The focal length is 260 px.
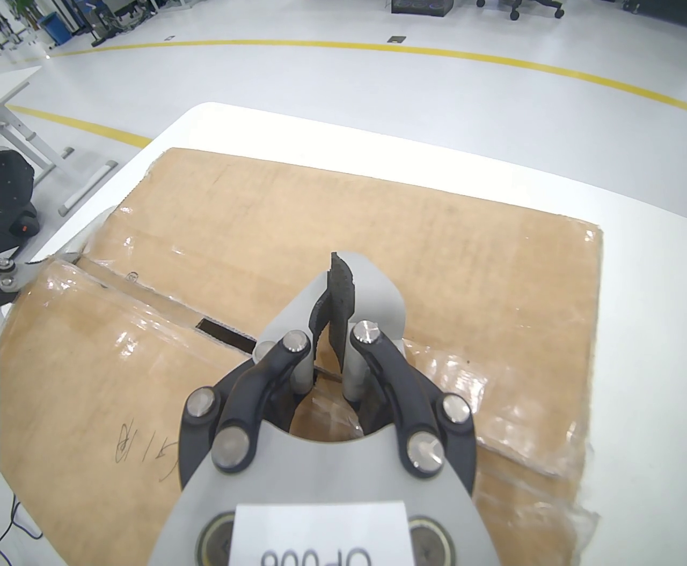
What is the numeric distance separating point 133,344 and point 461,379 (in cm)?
16.2

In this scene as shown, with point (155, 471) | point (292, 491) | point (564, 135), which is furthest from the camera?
point (564, 135)

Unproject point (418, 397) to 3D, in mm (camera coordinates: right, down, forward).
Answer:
(23, 33, 68)

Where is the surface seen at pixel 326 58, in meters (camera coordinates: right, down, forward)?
(-0.039, -1.594, 1.824)

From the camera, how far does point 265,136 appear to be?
474 millimetres

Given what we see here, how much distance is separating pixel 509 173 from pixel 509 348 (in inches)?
13.46

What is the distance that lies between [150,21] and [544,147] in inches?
209.40

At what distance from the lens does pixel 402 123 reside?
134.5 centimetres

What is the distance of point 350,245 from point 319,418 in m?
0.083

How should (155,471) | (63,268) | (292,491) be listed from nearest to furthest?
(292,491), (155,471), (63,268)

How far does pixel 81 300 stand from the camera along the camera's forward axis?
156 millimetres

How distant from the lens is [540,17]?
165.8cm

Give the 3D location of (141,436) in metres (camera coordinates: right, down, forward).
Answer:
(-0.087, 0.074, 0.114)

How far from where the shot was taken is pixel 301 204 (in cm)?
16.0

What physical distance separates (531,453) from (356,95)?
1.869 metres

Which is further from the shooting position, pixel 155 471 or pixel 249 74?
pixel 249 74

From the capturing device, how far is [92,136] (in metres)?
1.943

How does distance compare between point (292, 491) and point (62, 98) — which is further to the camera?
point (62, 98)

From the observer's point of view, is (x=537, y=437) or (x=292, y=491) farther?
(x=537, y=437)

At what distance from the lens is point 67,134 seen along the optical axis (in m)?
2.070

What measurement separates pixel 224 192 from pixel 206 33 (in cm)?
369.4

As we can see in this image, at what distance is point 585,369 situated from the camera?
89 millimetres

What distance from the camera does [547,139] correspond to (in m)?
1.127
